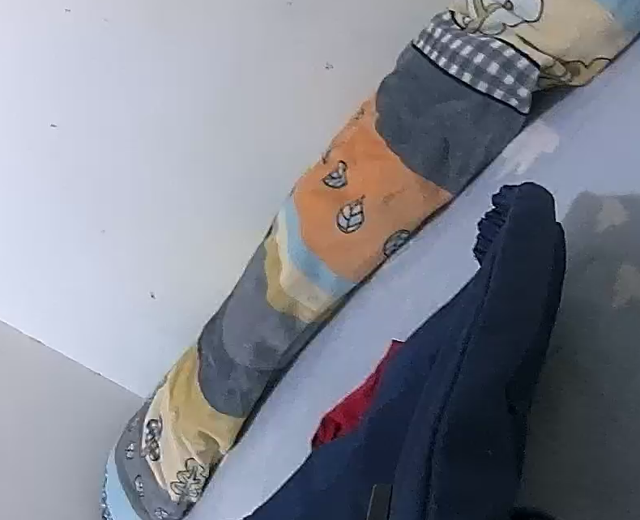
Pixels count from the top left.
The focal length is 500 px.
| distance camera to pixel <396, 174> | 0.57 metres |
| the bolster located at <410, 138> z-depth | 0.56 metres |
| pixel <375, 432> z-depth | 0.36 metres |
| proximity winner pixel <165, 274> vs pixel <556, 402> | Pixel <556, 402> |
